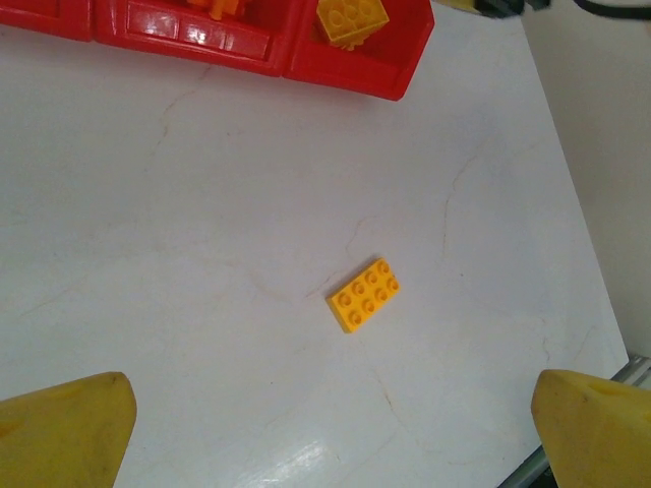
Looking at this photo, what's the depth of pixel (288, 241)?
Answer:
29.7 centimeters
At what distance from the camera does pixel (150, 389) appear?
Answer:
22.7 centimeters
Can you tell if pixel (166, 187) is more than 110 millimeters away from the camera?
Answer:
yes
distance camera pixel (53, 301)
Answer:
21.1 centimeters
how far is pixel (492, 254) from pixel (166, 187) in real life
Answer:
33.7 centimeters
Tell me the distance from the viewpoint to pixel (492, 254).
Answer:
43.2 centimeters
